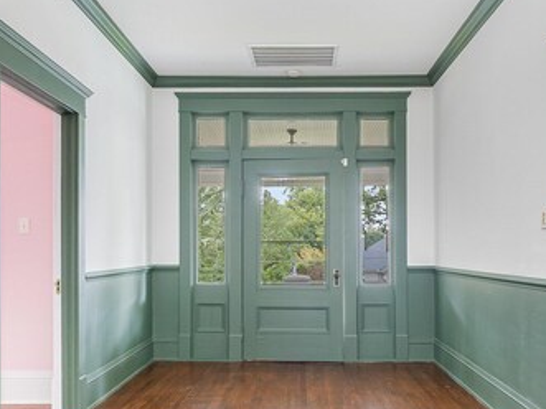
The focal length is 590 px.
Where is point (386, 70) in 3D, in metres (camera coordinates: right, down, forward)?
(1.10, -1.28, 5.77)

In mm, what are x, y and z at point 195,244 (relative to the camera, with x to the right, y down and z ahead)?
(-786, 418, 5984)

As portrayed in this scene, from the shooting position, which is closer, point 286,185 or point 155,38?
point 155,38

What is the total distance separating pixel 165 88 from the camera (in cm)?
606

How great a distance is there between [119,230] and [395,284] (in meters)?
2.73

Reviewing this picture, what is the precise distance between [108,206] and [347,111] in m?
2.61

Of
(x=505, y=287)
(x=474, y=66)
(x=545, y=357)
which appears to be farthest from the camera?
(x=474, y=66)

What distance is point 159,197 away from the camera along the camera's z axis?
235 inches

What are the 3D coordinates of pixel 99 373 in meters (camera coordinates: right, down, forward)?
(-1.28, 1.26, 4.30)

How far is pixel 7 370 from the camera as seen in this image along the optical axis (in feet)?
14.2

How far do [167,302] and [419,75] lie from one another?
3.38m

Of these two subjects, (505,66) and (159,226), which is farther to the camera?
(159,226)

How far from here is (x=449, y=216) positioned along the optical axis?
5.33 meters

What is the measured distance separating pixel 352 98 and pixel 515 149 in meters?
2.50

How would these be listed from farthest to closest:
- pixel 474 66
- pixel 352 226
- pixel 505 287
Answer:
pixel 352 226 > pixel 474 66 > pixel 505 287

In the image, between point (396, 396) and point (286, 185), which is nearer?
point (396, 396)

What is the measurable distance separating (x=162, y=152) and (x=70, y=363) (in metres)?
2.66

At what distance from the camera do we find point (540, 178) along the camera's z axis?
3.31m

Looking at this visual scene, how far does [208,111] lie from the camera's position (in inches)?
238

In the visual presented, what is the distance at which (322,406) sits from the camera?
4.14m

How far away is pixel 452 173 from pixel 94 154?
9.89 ft

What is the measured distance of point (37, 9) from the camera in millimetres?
3484

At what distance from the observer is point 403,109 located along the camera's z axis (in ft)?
19.6
